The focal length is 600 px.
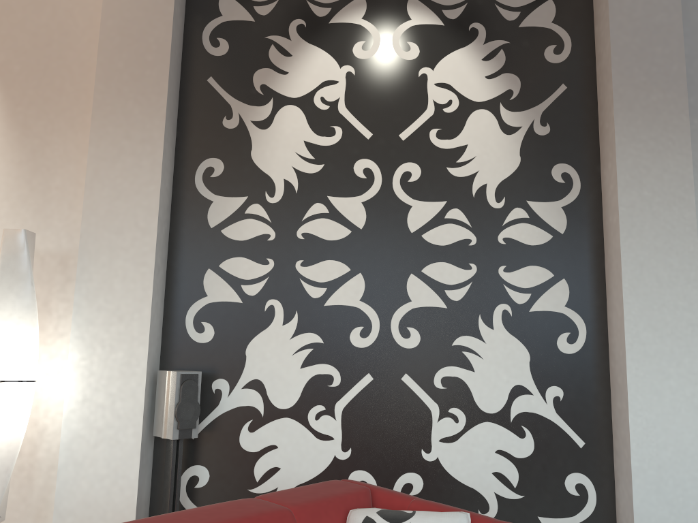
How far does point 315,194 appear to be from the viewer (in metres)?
3.38

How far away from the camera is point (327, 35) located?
11.6 ft

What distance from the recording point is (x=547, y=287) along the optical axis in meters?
3.29

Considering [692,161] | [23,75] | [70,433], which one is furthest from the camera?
[23,75]

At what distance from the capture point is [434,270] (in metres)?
3.31

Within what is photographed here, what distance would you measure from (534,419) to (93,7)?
343 centimetres

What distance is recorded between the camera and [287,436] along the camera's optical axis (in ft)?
10.4

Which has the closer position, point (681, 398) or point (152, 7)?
point (681, 398)

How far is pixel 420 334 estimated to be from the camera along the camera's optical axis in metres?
3.25

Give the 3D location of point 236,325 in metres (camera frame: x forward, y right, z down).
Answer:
(3.26, -0.61, 0.34)

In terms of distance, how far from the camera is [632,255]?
3.11 meters

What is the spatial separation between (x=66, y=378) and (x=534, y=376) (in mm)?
2409

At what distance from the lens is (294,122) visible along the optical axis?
3447mm

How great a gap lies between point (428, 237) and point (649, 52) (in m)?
1.56

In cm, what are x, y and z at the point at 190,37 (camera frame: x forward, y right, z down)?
(353, -93, -131)

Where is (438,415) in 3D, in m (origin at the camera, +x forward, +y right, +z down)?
(3.18, 0.47, 0.81)

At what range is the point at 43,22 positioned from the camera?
3555 mm

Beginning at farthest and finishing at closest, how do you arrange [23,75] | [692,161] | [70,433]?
[23,75], [692,161], [70,433]

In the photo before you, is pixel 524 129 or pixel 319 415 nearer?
pixel 319 415

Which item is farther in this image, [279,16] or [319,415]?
[279,16]

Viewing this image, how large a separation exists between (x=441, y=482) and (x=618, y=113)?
2.17 m

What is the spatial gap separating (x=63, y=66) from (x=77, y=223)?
37.1 inches

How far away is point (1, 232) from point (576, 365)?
10.6 feet
